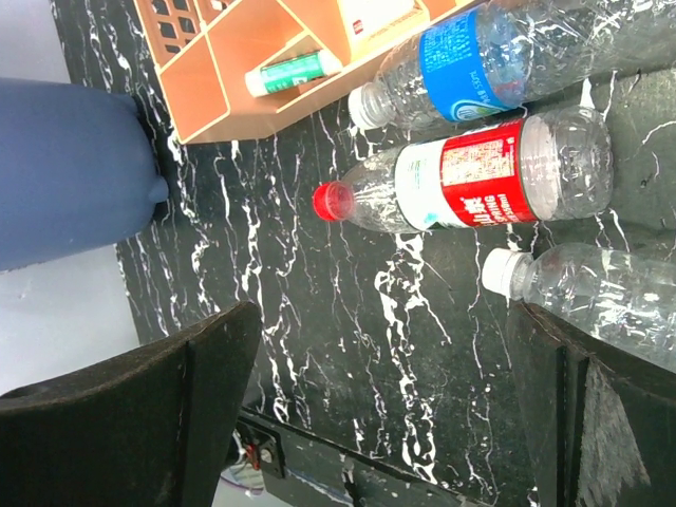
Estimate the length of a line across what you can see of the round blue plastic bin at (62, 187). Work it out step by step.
Physical size ≈ 20.0 cm
Edge pixels: (63, 85), (63, 256)
Size in the image = 256 − 85 = 171 px
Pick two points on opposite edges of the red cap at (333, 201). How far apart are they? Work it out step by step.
Physical size ≈ 3.0 cm
Edge pixels: (333, 182), (333, 220)
Size in the image = 220 − 182 = 38 px
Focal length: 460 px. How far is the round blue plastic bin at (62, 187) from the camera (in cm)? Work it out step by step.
Depth = focal length × physical size / size in the image = 460 × 20.0 / 171 = 53.8 cm
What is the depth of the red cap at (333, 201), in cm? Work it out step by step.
Depth = focal length × physical size / size in the image = 460 × 3.0 / 38 = 36.3 cm
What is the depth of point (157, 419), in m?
0.09
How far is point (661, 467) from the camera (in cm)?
6.4
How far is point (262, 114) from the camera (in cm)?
37.6
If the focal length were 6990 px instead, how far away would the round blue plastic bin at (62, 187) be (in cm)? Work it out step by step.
Depth = focal length × physical size / size in the image = 6990 × 20.0 / 171 = 817.5 cm
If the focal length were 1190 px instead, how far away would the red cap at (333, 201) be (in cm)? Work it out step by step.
Depth = focal length × physical size / size in the image = 1190 × 3.0 / 38 = 93.9 cm
